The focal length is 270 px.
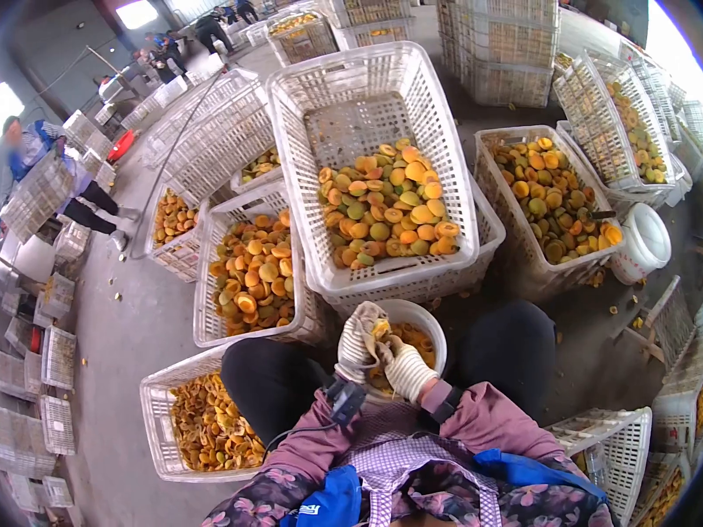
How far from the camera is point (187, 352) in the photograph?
37.22 inches

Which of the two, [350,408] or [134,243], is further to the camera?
[134,243]

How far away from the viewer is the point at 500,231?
59.0 cm

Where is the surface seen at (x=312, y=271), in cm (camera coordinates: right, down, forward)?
(-8.0, 1.7, 55.6)

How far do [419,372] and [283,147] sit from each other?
0.49 meters

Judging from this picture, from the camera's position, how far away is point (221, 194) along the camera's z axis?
3.619ft

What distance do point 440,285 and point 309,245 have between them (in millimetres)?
411

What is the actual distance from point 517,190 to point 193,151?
104.6 centimetres

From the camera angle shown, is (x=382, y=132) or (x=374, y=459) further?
(x=382, y=132)

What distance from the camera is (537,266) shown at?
56.3 cm

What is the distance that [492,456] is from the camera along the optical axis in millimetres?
252

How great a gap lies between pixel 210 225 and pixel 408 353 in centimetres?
79.7

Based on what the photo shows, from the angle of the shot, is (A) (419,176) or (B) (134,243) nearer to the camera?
(A) (419,176)

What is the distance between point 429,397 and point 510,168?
29.46 inches

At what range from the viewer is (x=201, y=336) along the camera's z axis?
0.68 m

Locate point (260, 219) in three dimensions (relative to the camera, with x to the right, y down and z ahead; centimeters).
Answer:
(-33.4, -16.4, 94.6)

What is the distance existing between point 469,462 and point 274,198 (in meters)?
0.93

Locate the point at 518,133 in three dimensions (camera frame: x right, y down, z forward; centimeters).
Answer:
(57.4, -44.7, 71.2)

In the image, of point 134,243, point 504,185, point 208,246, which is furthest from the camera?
point 134,243

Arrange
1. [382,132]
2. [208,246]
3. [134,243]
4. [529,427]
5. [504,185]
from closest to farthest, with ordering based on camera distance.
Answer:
1. [529,427]
2. [504,185]
3. [382,132]
4. [208,246]
5. [134,243]

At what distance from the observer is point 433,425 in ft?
1.30

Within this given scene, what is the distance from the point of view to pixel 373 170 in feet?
2.28

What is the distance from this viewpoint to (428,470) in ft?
0.79
